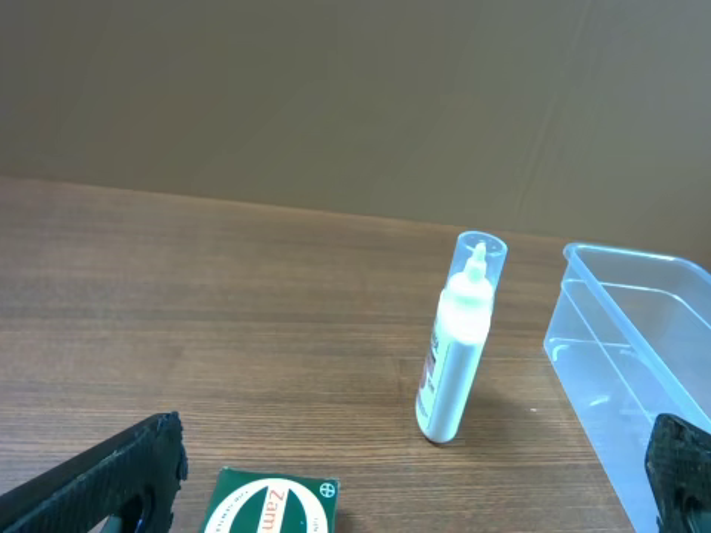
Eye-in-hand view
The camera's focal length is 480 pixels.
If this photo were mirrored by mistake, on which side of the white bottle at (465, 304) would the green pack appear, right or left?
right
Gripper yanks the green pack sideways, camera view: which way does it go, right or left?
right
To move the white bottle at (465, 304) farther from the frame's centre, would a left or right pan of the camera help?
left
